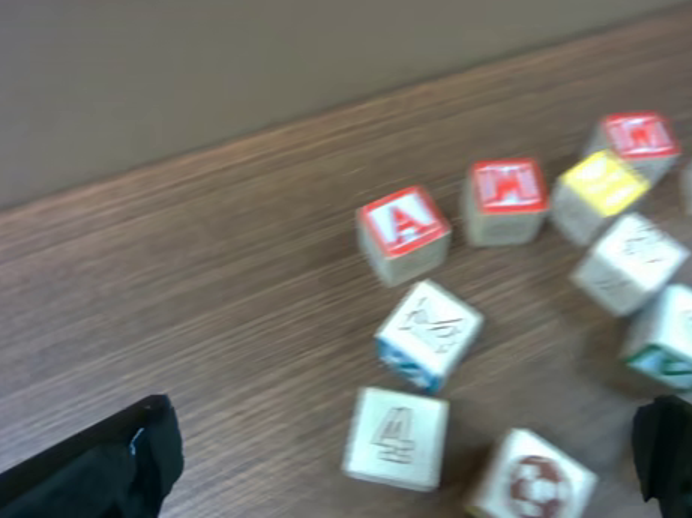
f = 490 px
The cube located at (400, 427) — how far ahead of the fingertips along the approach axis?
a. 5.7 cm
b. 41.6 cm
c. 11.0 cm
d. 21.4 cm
a
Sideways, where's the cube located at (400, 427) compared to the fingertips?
left: 0.5 cm
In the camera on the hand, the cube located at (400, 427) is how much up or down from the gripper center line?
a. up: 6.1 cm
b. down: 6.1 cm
b
